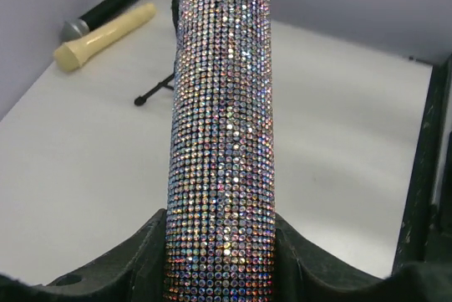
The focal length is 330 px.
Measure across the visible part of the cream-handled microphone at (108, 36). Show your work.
Physical span ≈ 22.8 cm
Endpoints: (57, 62), (154, 14)
Span in the image = √((154 − 57)² + (62 − 14)²) = 108 px
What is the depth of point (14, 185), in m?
0.533
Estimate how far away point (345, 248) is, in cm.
48.5
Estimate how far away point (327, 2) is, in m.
0.686
